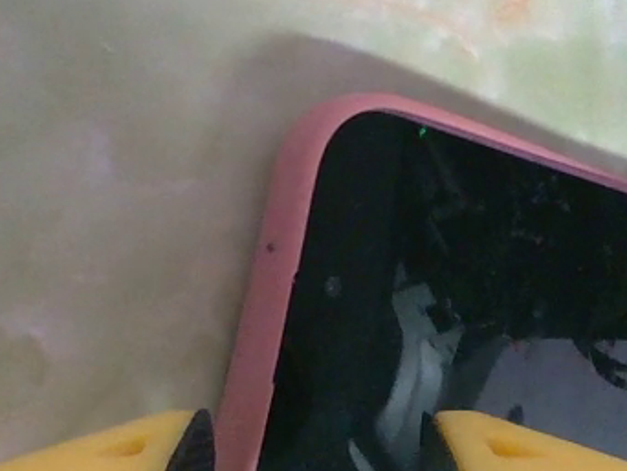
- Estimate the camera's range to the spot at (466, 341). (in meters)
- ~0.121 m.
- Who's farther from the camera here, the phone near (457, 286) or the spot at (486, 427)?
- The phone near (457, 286).
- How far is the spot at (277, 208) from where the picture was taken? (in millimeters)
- ~105 mm.
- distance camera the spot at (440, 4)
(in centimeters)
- ~13.3 cm.
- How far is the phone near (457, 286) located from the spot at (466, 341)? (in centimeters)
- ~1.0 cm.
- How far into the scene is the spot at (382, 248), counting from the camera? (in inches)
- ~4.3 in.
